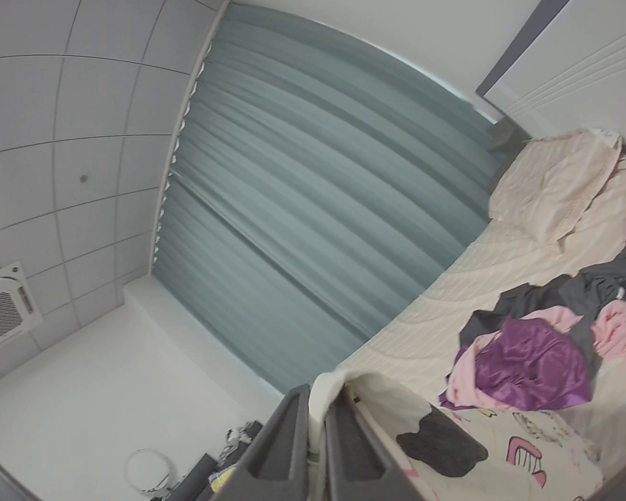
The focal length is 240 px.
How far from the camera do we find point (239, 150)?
1902 mm

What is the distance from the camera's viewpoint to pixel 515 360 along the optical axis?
15.20 inches

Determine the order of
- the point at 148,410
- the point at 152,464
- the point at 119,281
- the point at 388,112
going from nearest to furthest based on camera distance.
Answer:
the point at 388,112, the point at 152,464, the point at 148,410, the point at 119,281

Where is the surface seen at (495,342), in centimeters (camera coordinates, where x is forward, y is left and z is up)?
(45.9, -42.1, -20.8)

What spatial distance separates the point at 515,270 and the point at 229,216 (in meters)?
2.11

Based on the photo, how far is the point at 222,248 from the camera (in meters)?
2.32

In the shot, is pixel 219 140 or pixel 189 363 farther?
pixel 189 363

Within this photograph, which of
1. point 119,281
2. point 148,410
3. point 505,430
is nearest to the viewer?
point 505,430

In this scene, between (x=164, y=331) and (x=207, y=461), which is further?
(x=164, y=331)

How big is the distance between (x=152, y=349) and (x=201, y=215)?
1.92 metres

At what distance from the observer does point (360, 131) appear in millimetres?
1510

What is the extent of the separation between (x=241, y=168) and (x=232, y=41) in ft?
3.66

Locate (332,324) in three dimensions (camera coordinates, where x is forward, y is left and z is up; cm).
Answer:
(206.8, -17.2, -64.1)

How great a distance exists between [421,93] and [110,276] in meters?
3.53

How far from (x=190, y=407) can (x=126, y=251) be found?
2004 mm

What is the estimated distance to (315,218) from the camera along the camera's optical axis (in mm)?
1829

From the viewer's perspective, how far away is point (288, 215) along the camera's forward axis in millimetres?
1910

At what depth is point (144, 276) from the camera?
297.9 centimetres

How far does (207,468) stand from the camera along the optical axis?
67.31 inches

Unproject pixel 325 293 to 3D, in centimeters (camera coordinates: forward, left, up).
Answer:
(199.6, -10.8, -35.2)

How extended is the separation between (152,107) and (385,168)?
1.99 m

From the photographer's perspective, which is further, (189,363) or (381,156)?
(189,363)

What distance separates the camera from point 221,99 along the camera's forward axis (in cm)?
181.5
